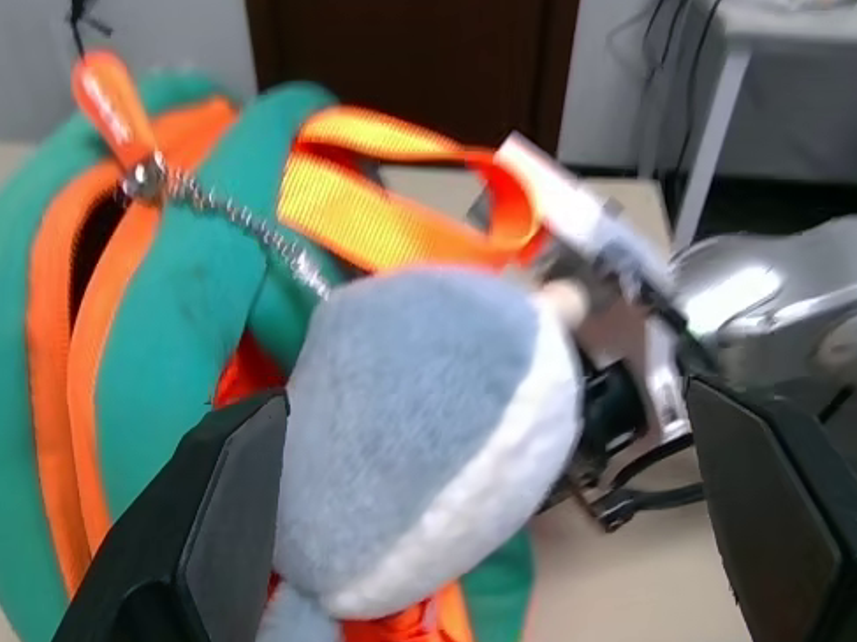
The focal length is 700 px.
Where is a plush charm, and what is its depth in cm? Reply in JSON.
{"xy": [419, 431], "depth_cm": 13.5}
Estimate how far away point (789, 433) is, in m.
0.092
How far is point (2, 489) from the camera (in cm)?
15.4
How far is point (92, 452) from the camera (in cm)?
13.4
